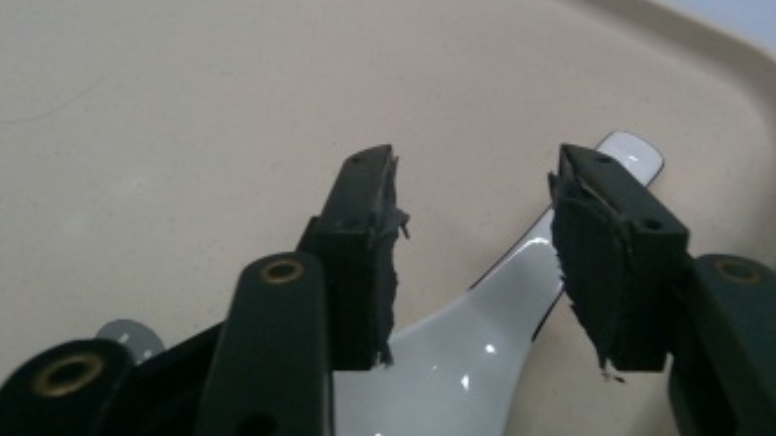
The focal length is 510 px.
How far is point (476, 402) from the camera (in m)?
0.098
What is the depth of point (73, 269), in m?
0.146
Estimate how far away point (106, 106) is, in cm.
17.6
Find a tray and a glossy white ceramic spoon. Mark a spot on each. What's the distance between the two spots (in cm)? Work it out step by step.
Tray: at (185, 59), depth ~ 18.4 cm
Glossy white ceramic spoon: at (439, 397), depth ~ 9.7 cm
Gap in the image plane ~ 12.3 cm
Depth gap = 18.4 - 9.7 = 8.7 cm
Distance = sqrt(gap in the image plane**2 + depth gap**2) = sqrt(12.3**2 + 8.7**2) = 15.1 cm
